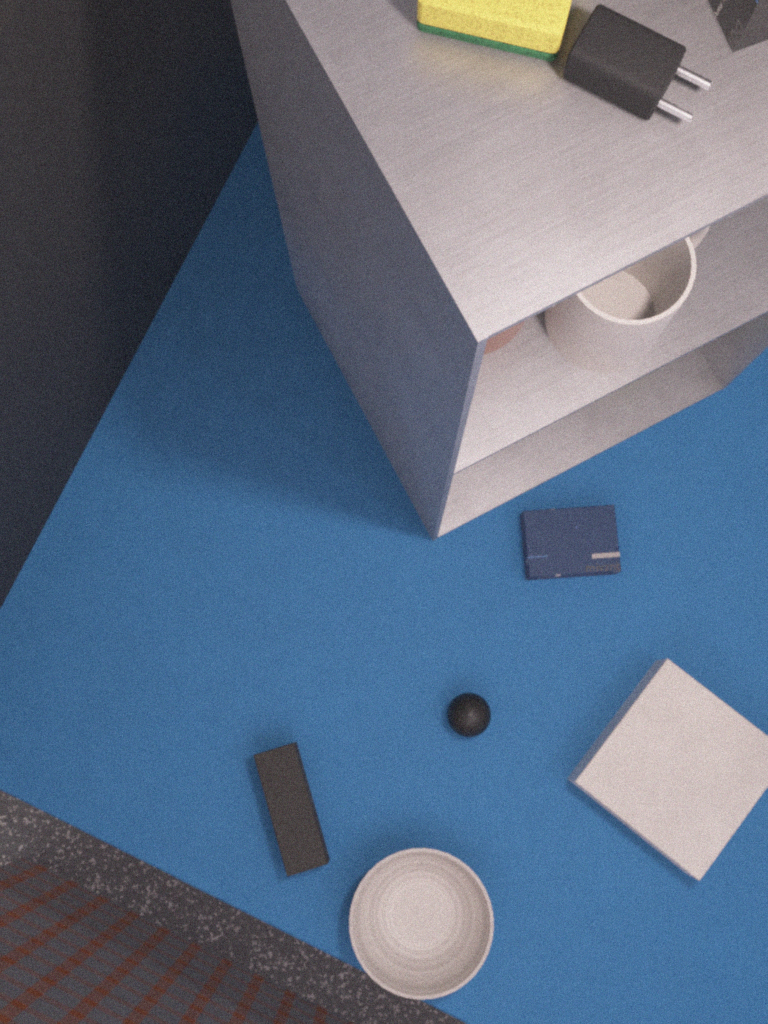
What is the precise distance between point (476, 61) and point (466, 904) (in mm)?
789

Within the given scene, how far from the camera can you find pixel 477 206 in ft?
1.772

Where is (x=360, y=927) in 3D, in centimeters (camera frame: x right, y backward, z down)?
(-2.2, -105.7, 38.6)

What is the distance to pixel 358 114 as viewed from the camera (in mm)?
548

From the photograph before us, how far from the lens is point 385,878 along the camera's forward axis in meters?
1.077

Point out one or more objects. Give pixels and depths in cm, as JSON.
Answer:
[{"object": "charger", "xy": [628, 64], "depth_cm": 52.5}, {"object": "ball", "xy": [468, 714], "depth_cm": 107.7}]

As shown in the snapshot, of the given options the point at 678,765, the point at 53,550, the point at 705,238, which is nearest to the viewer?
the point at 705,238

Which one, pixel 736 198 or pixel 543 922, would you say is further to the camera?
pixel 543 922

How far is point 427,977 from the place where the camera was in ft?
3.459

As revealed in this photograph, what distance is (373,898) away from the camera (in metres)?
1.074

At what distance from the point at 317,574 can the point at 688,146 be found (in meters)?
0.679

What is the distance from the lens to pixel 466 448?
840 mm

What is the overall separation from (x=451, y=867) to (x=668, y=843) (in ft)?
0.663

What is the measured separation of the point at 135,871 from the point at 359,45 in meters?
1.474

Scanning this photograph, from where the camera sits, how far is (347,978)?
1.720 m

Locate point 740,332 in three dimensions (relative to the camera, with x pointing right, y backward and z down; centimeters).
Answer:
(33.5, -106.7, -16.8)

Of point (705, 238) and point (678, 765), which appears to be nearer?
point (705, 238)

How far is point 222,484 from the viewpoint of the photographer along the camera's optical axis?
1161 mm
